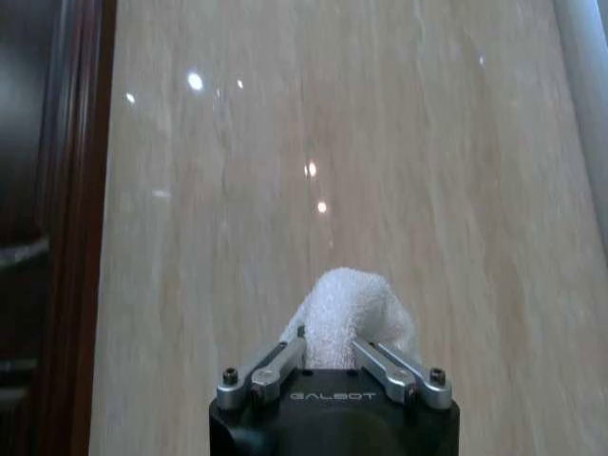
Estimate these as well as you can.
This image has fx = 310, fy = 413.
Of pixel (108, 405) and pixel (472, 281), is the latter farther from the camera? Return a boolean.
false
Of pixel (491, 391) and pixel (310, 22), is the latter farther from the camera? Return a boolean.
true
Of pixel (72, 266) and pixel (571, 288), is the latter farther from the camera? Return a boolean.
false
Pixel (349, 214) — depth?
Close to 29.5 cm.
